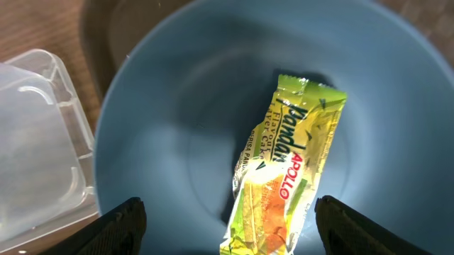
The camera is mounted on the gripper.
Operator: how much do we shift the wrist sideways to center the fingers on the snack wrapper at 282,156
[m] Just the number. Count right as positive.
Robot: 0.035
Operator: Does the TCP fall short of the snack wrapper at 282,156 after 0.1 m along its heading?
Robot: no
